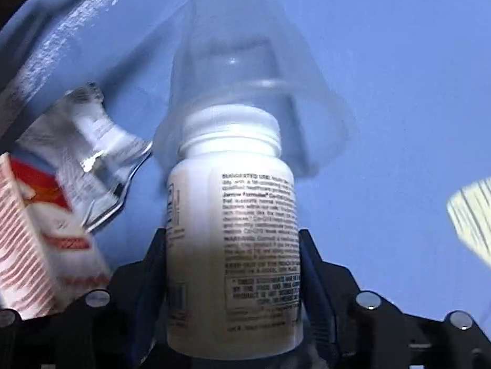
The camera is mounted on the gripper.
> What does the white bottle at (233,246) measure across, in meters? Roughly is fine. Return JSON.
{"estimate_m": 0.04}
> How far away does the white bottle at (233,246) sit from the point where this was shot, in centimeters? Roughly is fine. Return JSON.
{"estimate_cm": 9}
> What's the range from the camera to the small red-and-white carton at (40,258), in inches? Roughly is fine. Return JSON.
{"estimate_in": 4}
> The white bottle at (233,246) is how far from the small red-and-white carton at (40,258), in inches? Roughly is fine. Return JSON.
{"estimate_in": 3}
